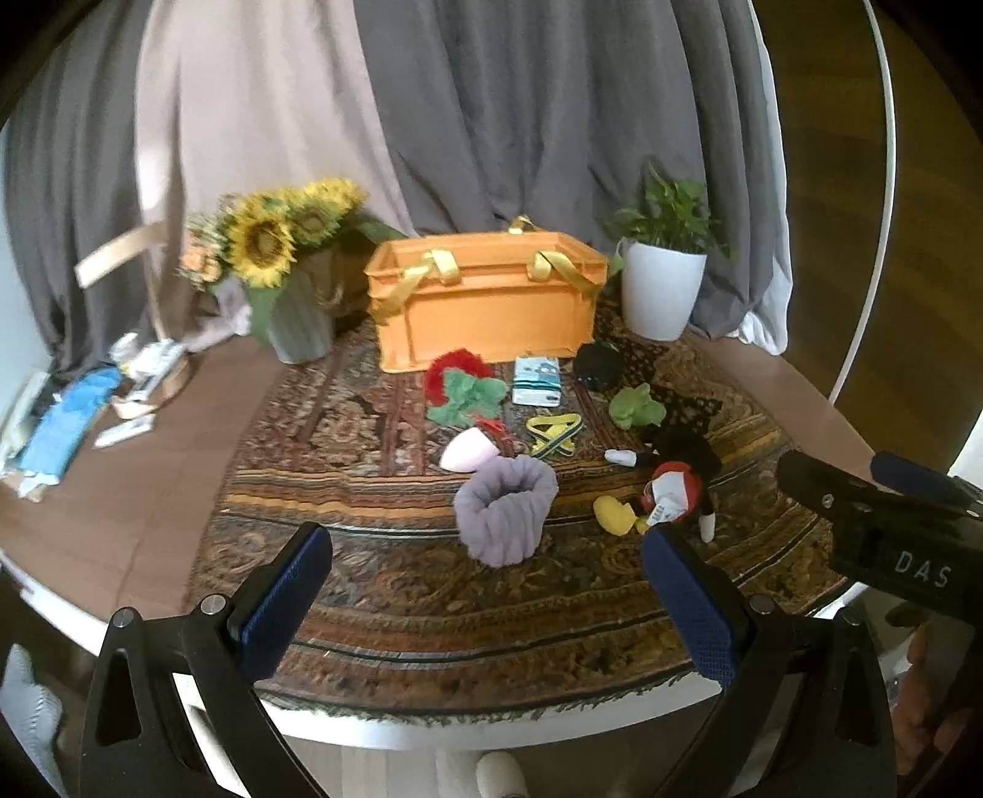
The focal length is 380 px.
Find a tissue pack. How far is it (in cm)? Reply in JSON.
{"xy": [536, 381], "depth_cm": 41.5}
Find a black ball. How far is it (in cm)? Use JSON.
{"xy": [598, 364], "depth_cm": 41.6}
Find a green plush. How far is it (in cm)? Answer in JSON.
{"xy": [636, 404], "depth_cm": 37.0}
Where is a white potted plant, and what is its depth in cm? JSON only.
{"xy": [661, 288], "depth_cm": 49.8}
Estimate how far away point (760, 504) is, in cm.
29.3
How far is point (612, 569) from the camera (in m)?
0.26
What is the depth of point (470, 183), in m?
0.52
